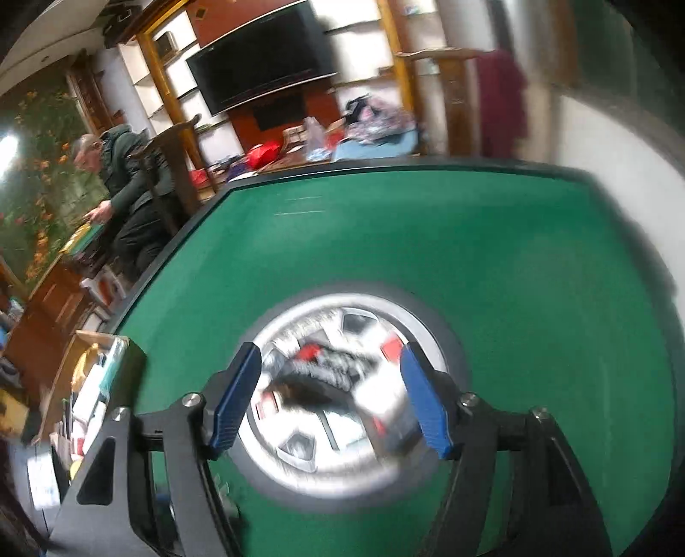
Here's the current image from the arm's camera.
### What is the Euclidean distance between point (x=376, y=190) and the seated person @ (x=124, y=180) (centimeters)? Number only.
131.2

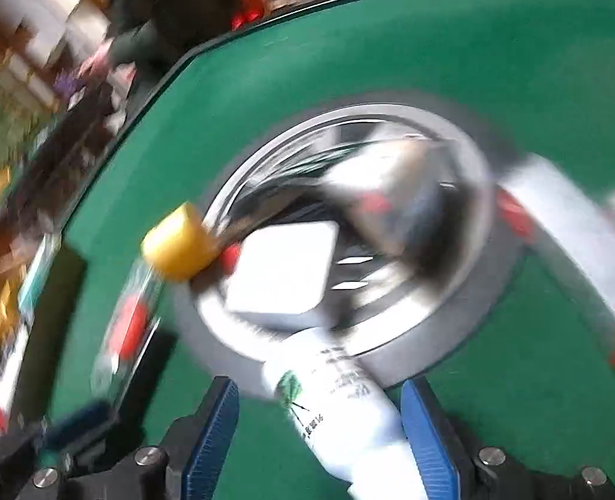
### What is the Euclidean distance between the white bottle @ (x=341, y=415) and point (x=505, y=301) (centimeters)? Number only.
8.4

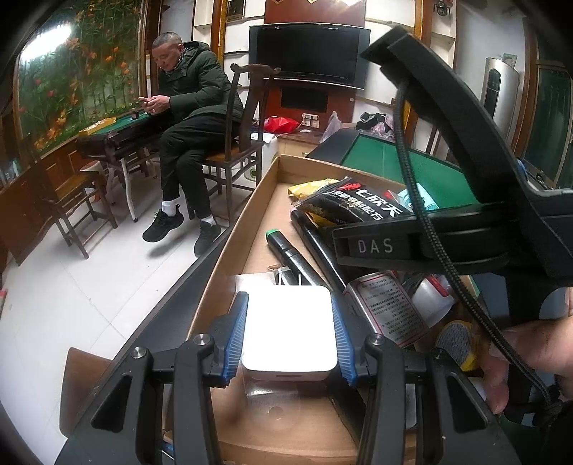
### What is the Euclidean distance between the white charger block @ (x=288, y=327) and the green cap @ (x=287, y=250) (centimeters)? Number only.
8.0

